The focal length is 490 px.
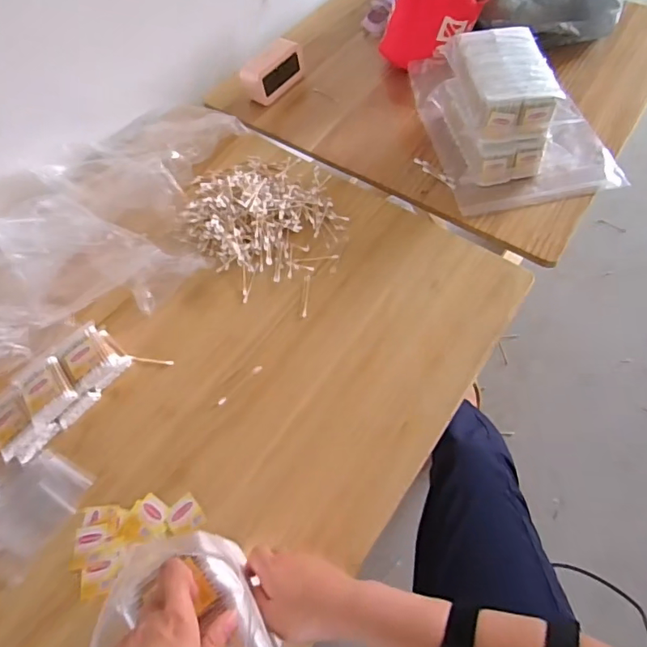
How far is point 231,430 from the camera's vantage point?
677 millimetres

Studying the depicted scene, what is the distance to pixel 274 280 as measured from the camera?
30.40 inches

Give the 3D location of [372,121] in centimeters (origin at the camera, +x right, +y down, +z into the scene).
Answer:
(9.8, -39.2, 90.7)

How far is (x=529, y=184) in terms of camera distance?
2.668 ft

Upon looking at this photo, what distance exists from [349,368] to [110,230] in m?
0.445

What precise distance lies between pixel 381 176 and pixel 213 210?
296mm

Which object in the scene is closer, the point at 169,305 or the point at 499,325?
the point at 499,325

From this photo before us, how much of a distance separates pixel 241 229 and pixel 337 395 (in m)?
0.311

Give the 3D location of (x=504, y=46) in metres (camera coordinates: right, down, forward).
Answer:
(0.302, -0.460, 0.746)

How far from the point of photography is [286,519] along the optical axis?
2.014 feet

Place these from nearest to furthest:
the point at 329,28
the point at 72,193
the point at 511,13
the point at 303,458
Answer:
1. the point at 303,458
2. the point at 72,193
3. the point at 511,13
4. the point at 329,28

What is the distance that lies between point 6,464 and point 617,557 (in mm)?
1187

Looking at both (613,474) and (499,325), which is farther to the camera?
(613,474)

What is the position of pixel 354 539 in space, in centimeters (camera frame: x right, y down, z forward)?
(3.9, 24.1, 59.7)

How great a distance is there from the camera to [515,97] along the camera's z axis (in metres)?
0.678

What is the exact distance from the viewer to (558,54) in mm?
969

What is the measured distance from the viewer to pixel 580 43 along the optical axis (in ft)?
3.137

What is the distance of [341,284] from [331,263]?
3.9cm

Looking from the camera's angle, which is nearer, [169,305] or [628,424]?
[169,305]

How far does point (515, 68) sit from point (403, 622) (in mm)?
737

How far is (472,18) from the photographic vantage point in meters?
0.855

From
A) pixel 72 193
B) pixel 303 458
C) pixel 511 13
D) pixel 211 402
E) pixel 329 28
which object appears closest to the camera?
pixel 303 458

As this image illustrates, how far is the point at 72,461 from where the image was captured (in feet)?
2.280
